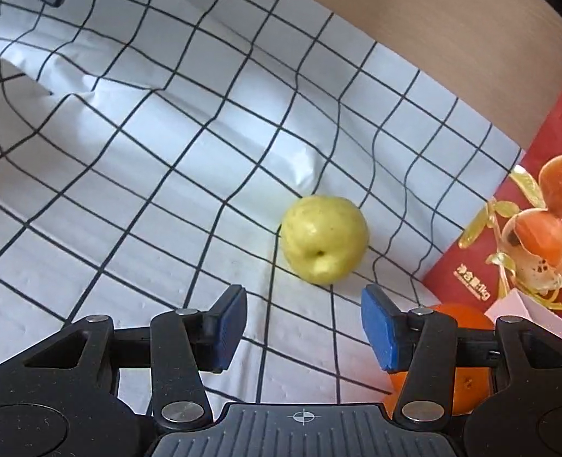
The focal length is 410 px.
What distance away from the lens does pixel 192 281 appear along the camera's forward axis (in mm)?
226

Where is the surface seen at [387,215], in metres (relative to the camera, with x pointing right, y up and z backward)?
(0.093, 0.011, -0.347)

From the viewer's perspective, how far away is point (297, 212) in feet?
0.877

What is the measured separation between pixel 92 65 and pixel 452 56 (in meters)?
0.312

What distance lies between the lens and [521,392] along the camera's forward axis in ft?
0.199

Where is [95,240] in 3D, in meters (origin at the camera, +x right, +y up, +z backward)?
(-0.101, -0.008, -0.206)

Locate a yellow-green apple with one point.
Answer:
(324,238)

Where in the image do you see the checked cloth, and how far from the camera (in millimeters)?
(110, 161), 261 millimeters

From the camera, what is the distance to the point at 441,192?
387 mm

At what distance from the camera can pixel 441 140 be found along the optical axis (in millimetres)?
362

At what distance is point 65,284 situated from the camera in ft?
0.571

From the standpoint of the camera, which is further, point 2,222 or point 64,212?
point 64,212

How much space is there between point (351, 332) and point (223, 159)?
149 millimetres

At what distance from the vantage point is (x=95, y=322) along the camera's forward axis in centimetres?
9.2

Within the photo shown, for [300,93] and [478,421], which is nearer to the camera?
[478,421]

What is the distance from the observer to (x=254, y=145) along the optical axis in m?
0.298

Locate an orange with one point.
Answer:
(464, 371)

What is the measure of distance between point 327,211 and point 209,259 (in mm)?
81

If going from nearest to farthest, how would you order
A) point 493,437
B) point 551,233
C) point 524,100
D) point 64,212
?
point 493,437
point 64,212
point 551,233
point 524,100

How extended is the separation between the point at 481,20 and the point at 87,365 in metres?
0.390
